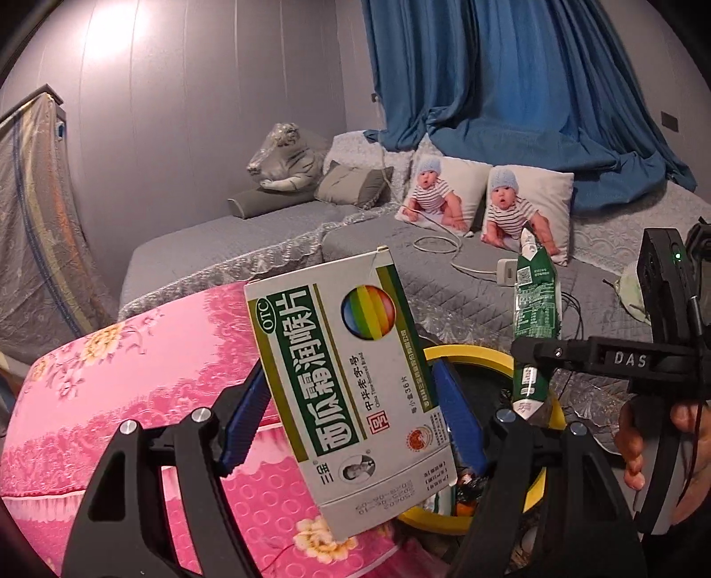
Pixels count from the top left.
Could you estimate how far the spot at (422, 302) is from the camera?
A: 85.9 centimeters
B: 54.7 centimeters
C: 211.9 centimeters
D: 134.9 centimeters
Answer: A
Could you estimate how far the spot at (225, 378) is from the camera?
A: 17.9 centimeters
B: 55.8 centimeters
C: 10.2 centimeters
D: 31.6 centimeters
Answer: D
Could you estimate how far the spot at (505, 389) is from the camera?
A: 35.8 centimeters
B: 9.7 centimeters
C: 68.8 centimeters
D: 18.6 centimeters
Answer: A
